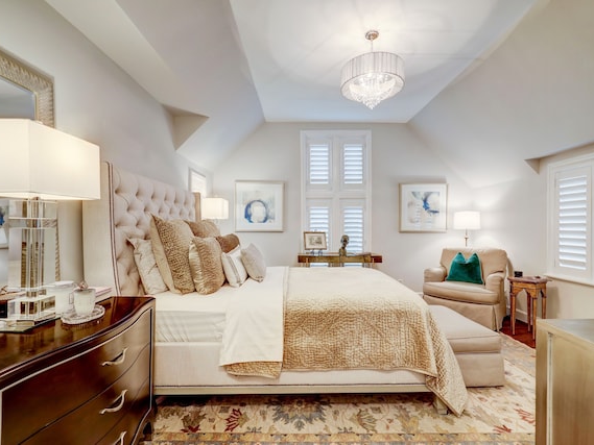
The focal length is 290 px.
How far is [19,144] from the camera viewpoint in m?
1.01

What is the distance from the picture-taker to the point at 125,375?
4.36 ft

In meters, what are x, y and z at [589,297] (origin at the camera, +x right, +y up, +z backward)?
(2.81, -0.72, -2.73)

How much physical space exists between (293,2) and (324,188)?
9.25 feet

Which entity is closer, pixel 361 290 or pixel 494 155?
pixel 361 290

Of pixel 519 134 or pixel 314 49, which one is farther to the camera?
pixel 519 134

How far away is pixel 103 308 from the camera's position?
1387 mm

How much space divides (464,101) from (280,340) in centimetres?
330

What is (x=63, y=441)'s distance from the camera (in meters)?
0.96

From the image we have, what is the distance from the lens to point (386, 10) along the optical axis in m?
2.08

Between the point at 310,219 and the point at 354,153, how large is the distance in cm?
126

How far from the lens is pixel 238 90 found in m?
3.16

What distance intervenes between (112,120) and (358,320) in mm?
2198

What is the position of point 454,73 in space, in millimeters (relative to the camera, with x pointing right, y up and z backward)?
(1647, 1557, -3005)

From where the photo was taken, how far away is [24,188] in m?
1.01

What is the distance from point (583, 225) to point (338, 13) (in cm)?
302

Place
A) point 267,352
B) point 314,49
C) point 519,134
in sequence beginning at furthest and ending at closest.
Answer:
point 519,134
point 314,49
point 267,352

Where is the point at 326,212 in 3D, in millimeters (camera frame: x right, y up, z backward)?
(468, 164, -4624)

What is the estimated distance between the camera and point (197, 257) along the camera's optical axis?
2.05 m

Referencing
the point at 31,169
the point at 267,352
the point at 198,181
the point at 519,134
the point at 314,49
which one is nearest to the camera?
the point at 31,169

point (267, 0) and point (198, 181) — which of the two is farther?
point (198, 181)

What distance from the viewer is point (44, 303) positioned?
1255mm

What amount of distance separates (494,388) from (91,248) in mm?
2891
